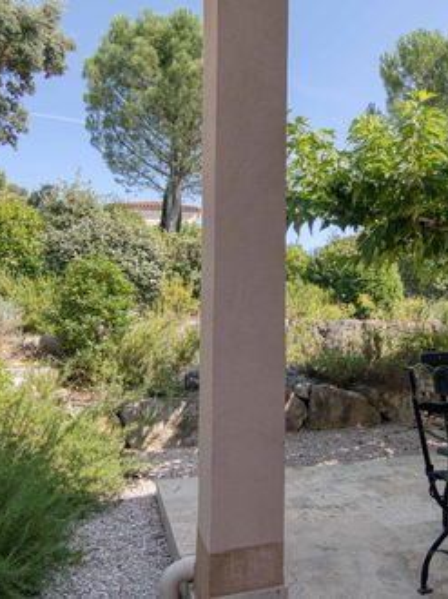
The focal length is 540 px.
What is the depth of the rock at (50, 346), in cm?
462.1
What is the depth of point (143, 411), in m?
3.752
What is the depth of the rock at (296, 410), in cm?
421.1
